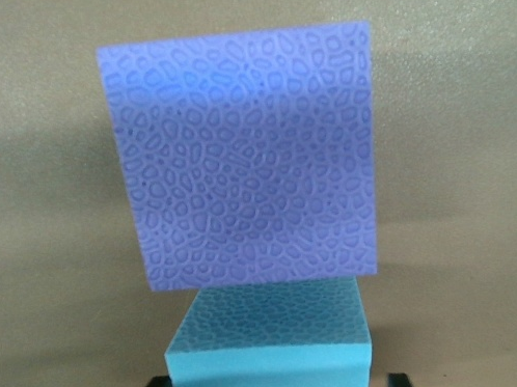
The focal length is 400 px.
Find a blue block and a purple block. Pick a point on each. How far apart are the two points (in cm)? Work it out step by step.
Blue block: at (269, 359), depth ≈ 11.5 cm
Purple block: at (244, 130), depth ≈ 8.8 cm
Gap in the image plane ≈ 5.8 cm
Depth gap = 11.5 - 8.8 = 2.7 cm
Distance = sqrt(gap in the image plane^2 + depth gap^2) = sqrt(5.8^2 + 2.7^2) = 6.4 cm
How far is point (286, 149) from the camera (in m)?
0.09
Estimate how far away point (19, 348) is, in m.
0.18
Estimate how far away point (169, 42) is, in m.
0.08
